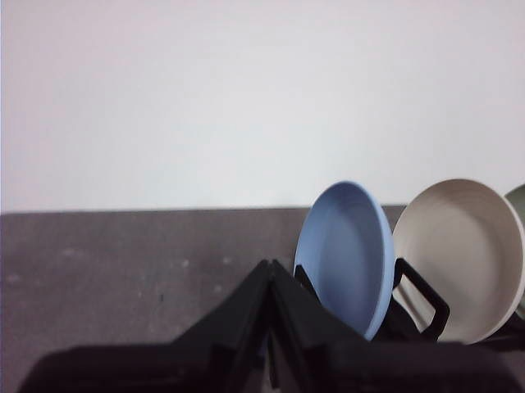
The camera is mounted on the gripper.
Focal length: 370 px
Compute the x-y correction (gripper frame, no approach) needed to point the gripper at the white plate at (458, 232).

Right: 23.9cm, then down: 13.8cm

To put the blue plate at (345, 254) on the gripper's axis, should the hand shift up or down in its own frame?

Down

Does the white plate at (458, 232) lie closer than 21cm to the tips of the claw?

No

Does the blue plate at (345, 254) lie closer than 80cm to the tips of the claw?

Yes

